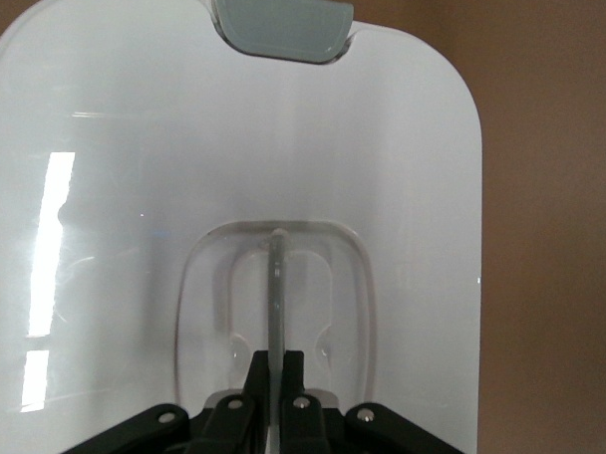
Prompt: How far back from the lens is the spot at (259, 305)?
Response: 0.198 m

Prompt: Estimate the real-world distance between the spot at (259, 305) and the spot at (148, 154).
Response: 0.091 m

Prompt: Can you see whether the spot at (183, 41) or the spot at (404, 405) is farther from the camera?
Response: the spot at (404, 405)

